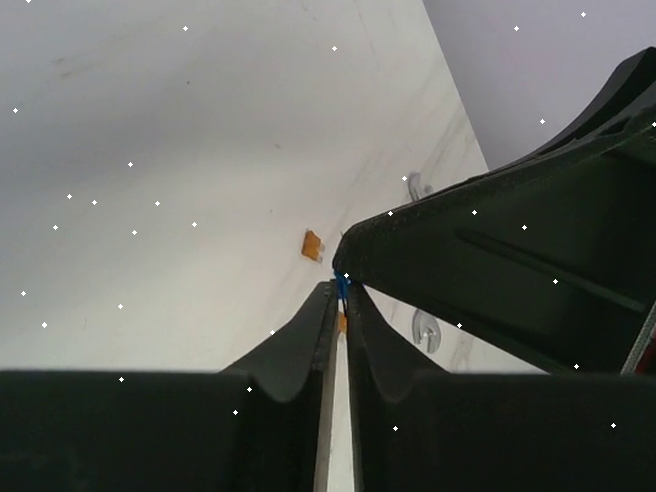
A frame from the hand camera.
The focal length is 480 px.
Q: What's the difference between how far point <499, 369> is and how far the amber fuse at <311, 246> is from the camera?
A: Behind the amber fuse at <311, 246>, at a greater camera distance, sits point <499, 369>, by 5.9 inches.
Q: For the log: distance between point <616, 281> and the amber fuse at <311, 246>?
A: distance from point <616, 281> to the amber fuse at <311, 246> is roughly 9.4 inches
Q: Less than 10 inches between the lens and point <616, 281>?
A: Yes.
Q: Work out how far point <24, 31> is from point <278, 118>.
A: Taking depth into account, point <24, 31> and point <278, 118> are 6.4 inches apart.
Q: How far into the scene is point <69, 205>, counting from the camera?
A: The estimated depth of point <69, 205> from the camera is 9.2 inches.
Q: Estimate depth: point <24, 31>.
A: In this image, the depth of point <24, 31> is roughly 9.4 inches.
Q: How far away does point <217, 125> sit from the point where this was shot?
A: Measured from the camera, point <217, 125> is 12.2 inches away.
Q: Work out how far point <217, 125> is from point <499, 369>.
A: The actual distance between point <217, 125> and point <499, 369> is close to 14.6 inches.
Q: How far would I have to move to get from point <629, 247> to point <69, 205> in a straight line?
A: Taking depth into account, point <629, 247> and point <69, 205> are 9.2 inches apart.
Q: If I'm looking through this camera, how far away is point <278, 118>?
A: The distance between the camera and point <278, 118> comes out to 13.9 inches.
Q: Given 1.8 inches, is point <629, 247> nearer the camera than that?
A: No.
